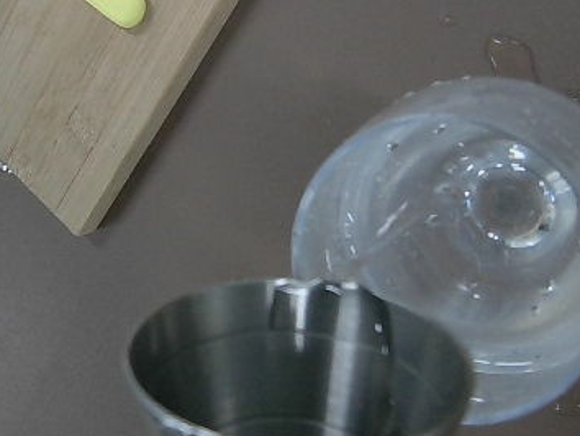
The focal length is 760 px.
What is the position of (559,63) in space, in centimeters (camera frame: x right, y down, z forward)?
(11.1, -6.4, 32.3)

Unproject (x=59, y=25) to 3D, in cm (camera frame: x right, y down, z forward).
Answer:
(-12.5, -10.5, 39.9)

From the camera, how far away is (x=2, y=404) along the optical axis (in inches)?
19.02

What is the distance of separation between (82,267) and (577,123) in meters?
0.325

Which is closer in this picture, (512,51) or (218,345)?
(218,345)

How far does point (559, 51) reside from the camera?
32.2cm

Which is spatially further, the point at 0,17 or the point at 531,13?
the point at 0,17

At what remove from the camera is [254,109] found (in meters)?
0.380

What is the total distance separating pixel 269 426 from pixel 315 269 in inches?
1.51

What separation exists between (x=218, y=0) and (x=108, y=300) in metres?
0.184

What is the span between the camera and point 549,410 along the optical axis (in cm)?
34.9

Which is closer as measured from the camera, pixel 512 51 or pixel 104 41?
pixel 512 51

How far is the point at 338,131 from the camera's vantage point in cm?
36.5

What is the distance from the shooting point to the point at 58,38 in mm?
401

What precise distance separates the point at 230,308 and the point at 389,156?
0.051 m

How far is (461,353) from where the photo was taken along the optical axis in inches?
6.21

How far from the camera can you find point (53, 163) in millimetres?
417

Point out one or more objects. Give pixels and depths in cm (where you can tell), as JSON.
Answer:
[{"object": "jigger", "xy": [297, 402], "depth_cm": 18.3}, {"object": "glass", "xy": [475, 238]}]
